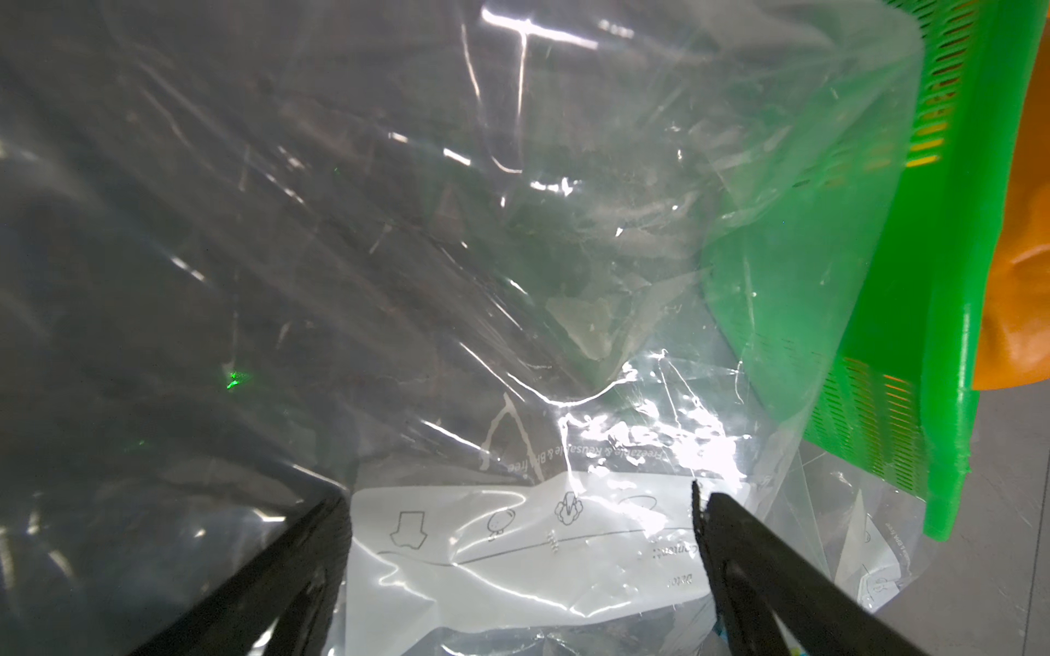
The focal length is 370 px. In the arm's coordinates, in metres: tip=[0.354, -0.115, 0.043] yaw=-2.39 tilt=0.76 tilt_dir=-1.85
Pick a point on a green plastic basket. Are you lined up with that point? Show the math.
Green plastic basket: at (891, 420)
Going straight down, the gripper lands at: (464, 472)
Error right in the picture ≈ 0.172 m
Error up in the picture ≈ -0.003 m
Picture right, in the arm's axes = (cos(yaw), sin(yaw)) = (cos(-2.39), sin(-2.39)) = (-0.731, -0.683)
Picture up, in the arm's axes = (-sin(yaw), cos(yaw)) = (0.683, -0.731)
Move = error right · picture right + error up · picture up = 0.172 · (-0.731, -0.683) + (-0.003) · (0.683, -0.731) = (-0.128, -0.115) m
Goal = tip + move = (0.354, -0.115) + (-0.128, -0.115) = (0.226, -0.230) m
Distance to move = √((-0.128)² + (-0.115)²) = 0.172 m
Lined up (within 0.02 m)? 0.172 ≥ 0.02, so no
